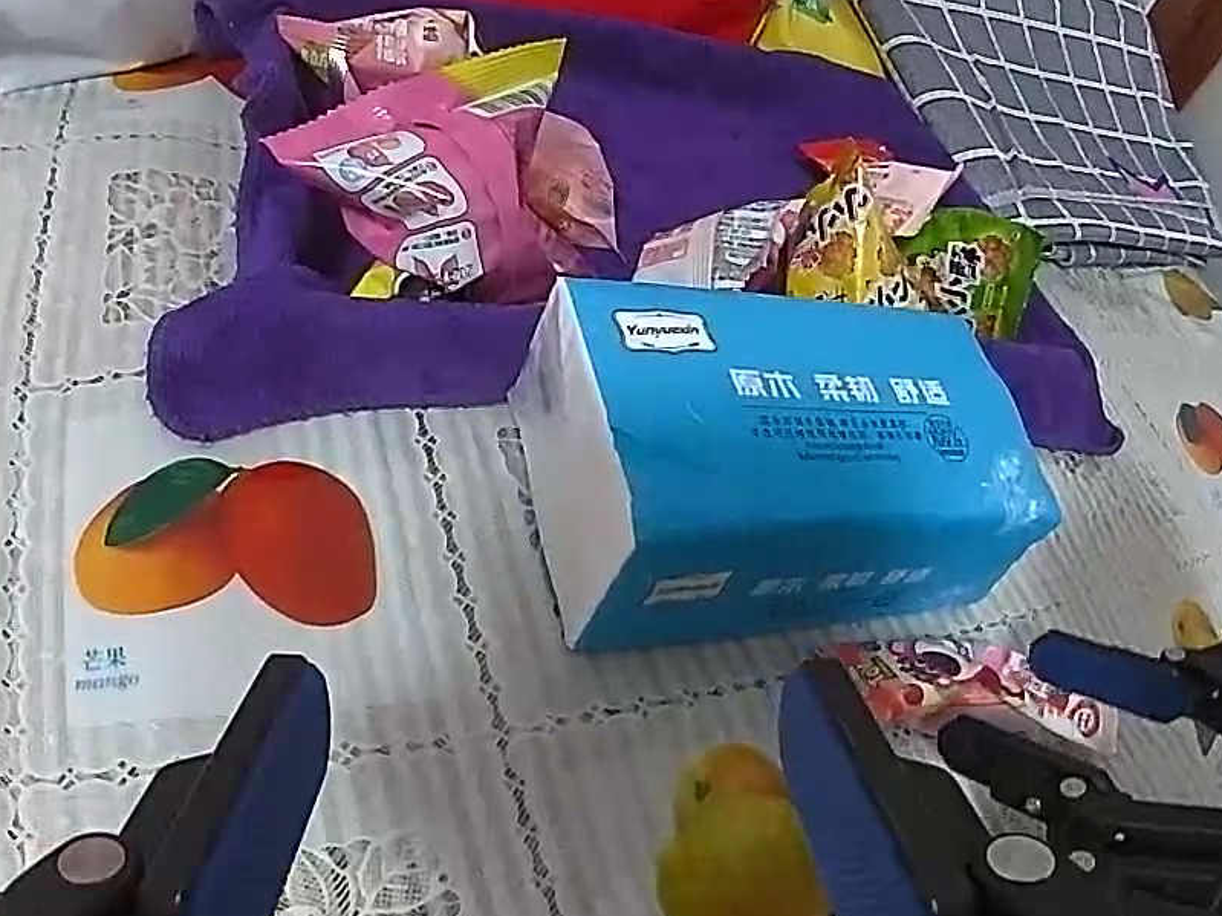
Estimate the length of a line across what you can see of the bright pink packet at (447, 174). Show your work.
Real size: about 5.6 cm
Edge pixels: (368, 251), (501, 123)
Apparent size = sqrt((501 - 368)^2 + (251 - 123)^2) = 185 px
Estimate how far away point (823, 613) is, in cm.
27.3
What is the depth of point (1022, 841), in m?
0.07
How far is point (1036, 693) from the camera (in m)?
0.28
